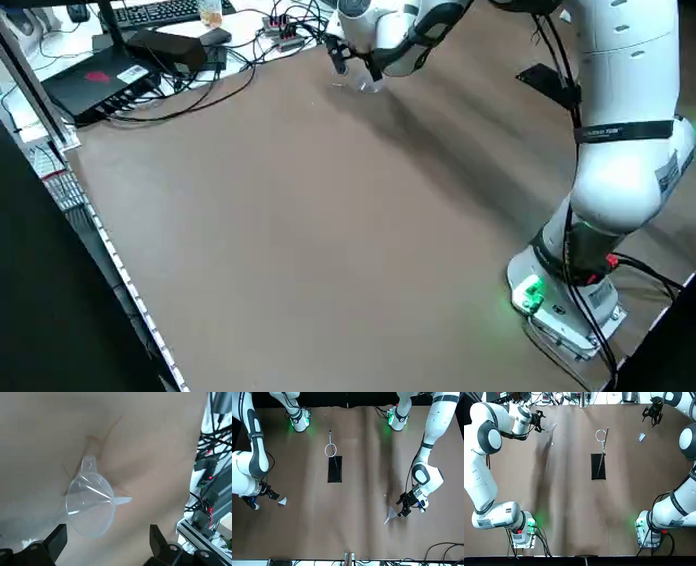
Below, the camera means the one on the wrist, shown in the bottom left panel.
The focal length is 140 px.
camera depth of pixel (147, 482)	307 mm
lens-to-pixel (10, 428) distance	143 mm
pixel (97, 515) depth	272 mm
